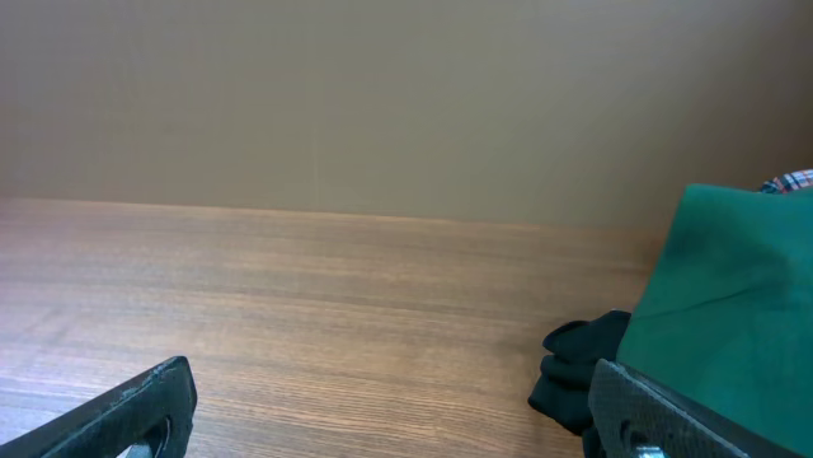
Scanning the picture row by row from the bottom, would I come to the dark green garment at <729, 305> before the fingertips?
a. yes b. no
b
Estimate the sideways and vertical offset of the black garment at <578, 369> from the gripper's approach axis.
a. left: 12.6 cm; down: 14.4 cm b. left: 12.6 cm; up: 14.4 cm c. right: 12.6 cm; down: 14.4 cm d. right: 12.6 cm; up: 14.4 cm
c
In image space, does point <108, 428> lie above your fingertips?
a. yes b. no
b
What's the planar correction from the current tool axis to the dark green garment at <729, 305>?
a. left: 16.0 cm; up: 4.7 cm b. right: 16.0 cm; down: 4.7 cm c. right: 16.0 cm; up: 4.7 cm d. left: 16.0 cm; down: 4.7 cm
b
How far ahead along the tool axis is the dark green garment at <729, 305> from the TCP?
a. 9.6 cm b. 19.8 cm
a
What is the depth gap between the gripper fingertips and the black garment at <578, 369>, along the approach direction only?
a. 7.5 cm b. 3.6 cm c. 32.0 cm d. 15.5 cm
d
